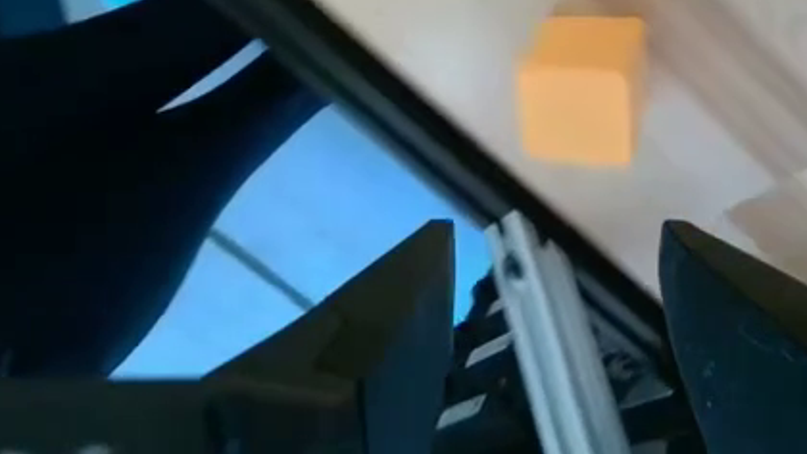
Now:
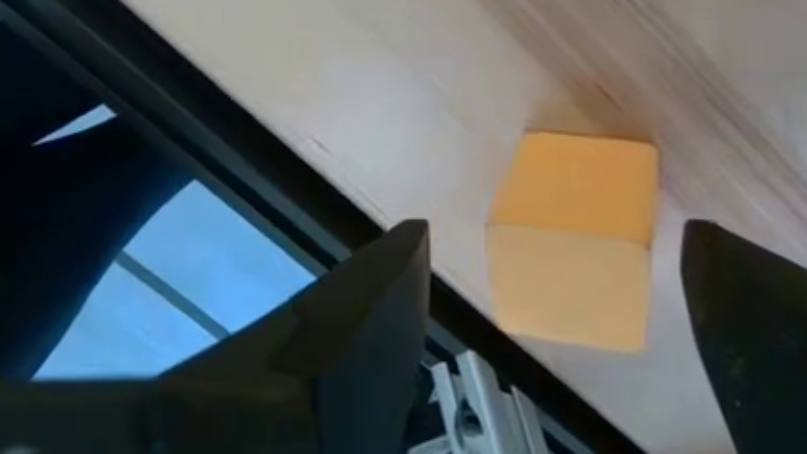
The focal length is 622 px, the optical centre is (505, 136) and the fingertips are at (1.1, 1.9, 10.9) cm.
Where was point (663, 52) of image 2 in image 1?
out of view
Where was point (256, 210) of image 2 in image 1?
[366, 115]
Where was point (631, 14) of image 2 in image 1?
out of view
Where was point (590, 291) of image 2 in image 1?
[590, 114]
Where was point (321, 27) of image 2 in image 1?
out of view
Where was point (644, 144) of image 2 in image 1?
[635, 18]
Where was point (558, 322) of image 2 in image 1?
[564, 147]
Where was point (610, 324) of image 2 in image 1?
[602, 144]
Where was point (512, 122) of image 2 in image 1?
[537, 11]
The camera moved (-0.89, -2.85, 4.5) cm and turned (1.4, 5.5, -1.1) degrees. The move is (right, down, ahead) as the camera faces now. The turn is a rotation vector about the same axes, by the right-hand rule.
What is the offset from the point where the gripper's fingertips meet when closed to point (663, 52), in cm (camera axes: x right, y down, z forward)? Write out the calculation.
Match in image 1: out of view, so can't triangulate
Depth by eye ≈ 11.7 cm
Right of the camera = (x − centre x) × depth ÷ focal length = (663 − 505) × 11.7 ÷ 622 = 3.0 cm
Down from the camera = (y − centre y) × depth ÷ focal length = (52 − 136) × 11.7 ÷ 622 = -1.6 cm
Offset = (right, down, depth) − fingertips = (3.0, -1.6, 11.7) − (1.1, 1.9, 10.9) = (1.9, -3.5, 0.8) cm
Would closing now pinch that exact spot? no
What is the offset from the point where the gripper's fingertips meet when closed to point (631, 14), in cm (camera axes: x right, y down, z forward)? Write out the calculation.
Match in image 1: out of view, so can't triangulate
Depth by eye ≈ 11.5 cm
Right of the camera = (x − centre x) × depth ÷ focal length = (631 − 505) × 11.5 ÷ 622 = 2.3 cm
Down from the camera = (y − centre y) × depth ÷ focal length = (14 − 136) × 11.5 ÷ 622 = -2.3 cm
Offset = (right, down, depth) − fingertips = (2.3, -2.3, 11.5) − (1.1, 1.9, 10.9) = (1.2, -4.2, 0.6) cm
Would closing now pinch that exact spot? no
